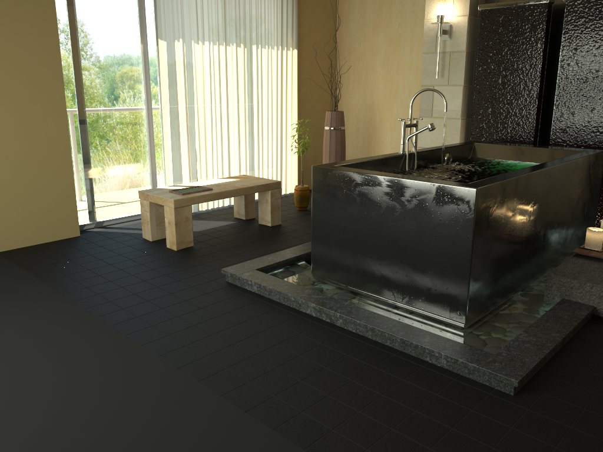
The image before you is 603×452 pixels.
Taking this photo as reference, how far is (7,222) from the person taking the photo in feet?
13.0

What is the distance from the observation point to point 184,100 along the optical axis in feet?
16.0

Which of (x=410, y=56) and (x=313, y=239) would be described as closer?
(x=313, y=239)

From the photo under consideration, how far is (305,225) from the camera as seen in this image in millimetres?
4737

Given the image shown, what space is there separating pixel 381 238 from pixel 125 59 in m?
3.02

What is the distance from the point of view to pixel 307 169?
6.29 metres

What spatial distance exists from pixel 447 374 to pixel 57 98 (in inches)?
138

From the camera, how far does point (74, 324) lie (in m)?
2.76

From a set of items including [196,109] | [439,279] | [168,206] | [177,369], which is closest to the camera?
[177,369]

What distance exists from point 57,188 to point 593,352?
3.86 metres

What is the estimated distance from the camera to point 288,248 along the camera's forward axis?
4.06 meters

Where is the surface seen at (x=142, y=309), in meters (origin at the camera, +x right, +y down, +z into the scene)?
(-0.90, 0.52, 2.93)

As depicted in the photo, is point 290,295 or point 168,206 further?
point 168,206

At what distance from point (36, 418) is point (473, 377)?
5.76 ft

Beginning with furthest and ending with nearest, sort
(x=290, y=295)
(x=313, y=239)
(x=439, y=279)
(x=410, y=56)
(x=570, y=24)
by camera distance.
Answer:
(x=410, y=56) > (x=570, y=24) > (x=313, y=239) > (x=290, y=295) > (x=439, y=279)

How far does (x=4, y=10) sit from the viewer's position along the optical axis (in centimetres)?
372

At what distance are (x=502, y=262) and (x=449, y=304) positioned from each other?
0.42m

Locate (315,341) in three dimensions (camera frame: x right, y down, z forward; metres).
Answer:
(0.07, 0.61, 2.57)

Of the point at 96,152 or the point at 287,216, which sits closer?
the point at 96,152

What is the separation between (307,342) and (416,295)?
67 centimetres

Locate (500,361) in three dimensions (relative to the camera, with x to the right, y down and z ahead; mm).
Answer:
(846, 611, 2222)

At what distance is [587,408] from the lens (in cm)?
203

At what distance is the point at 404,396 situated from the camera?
2109 millimetres
